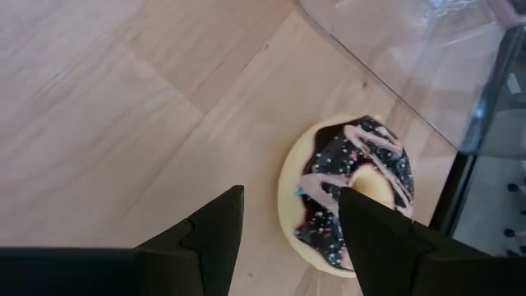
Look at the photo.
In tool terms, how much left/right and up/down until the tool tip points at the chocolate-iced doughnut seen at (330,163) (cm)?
Right 2.3 centimeters, then up 0.2 centimeters.
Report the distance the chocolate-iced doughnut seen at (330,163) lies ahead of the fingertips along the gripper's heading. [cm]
3.0 centimeters.
